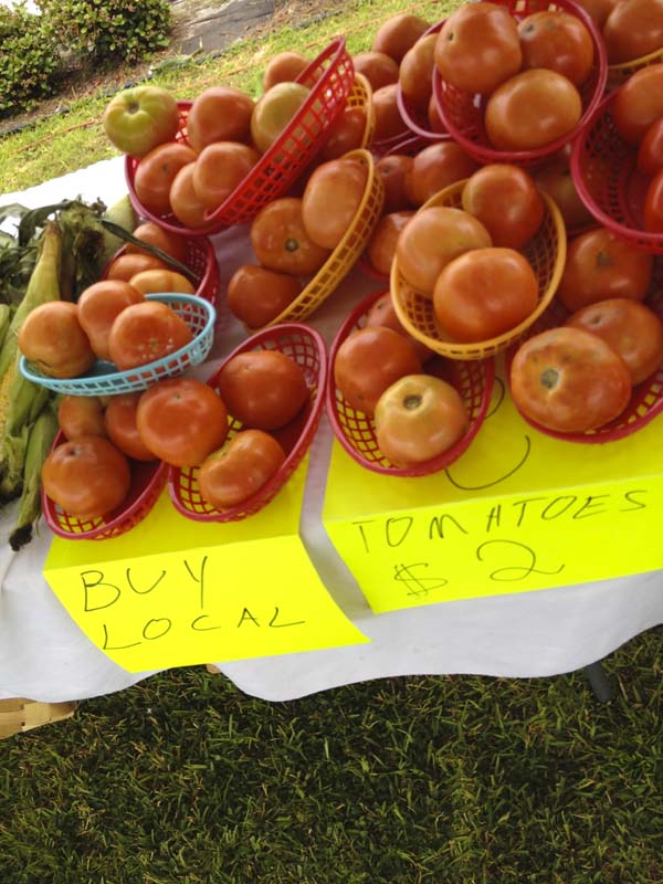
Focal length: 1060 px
The z-distance from the camera to the yellow paper at (199, 589) is forty-two inches.
The distance between the lens and the basket of tomatoes at (401, 396) is thirty-eight inches.
Relative to the camera, the blue plastic basket at (148, 371) sits at a depth of forty-one inches.
The depth of the yellow plastic basket at (537, 256) is forty-one inches.
